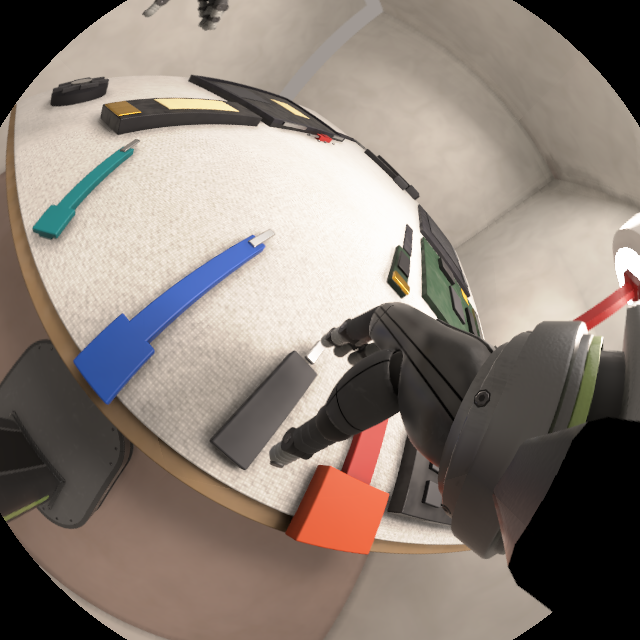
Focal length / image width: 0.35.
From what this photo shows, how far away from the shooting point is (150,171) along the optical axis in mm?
206

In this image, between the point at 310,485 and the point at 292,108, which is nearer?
the point at 310,485

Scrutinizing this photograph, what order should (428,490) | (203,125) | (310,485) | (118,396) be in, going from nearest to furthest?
(118,396)
(310,485)
(428,490)
(203,125)

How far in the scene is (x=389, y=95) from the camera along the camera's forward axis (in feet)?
5.640

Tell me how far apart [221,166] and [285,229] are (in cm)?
17.6

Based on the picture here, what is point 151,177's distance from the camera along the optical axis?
20.4 cm

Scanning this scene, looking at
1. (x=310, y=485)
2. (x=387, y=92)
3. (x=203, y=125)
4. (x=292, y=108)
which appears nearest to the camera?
(x=310, y=485)

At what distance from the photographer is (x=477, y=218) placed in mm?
2301

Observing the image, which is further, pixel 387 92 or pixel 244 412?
pixel 387 92

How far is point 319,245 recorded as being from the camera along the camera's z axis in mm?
360

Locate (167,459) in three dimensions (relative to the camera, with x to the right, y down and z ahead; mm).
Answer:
(-118, 108, 122)

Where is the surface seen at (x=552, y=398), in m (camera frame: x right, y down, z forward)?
(0.037, 0.012, 0.020)

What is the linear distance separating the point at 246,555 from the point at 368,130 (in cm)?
388.7

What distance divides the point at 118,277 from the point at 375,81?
345.3 cm

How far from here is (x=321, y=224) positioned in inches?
15.70

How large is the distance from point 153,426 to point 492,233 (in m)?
3.235

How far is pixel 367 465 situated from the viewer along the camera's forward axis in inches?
8.21

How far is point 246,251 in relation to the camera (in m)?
0.241

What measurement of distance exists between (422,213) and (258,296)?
1552mm

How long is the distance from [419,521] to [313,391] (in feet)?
0.917

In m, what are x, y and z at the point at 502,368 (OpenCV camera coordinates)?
(0.039, 0.010, 0.036)

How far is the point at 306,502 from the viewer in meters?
0.154

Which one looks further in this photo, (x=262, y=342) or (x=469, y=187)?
(x=469, y=187)
